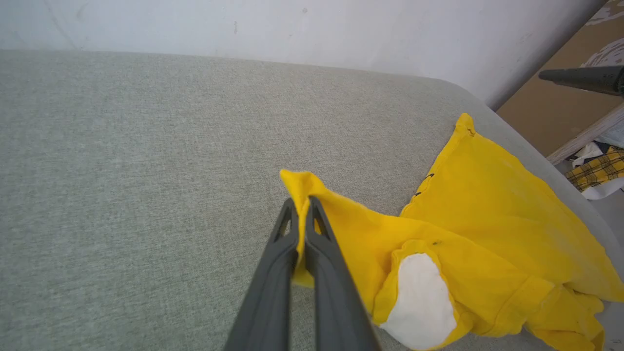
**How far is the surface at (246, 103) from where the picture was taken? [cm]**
26.4 centimetres

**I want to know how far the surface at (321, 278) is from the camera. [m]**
0.067 metres

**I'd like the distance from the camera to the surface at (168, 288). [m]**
0.135 metres

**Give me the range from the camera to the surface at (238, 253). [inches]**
6.2 inches

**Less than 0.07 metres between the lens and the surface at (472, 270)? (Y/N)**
N

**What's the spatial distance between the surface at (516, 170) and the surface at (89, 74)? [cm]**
53.7 centimetres

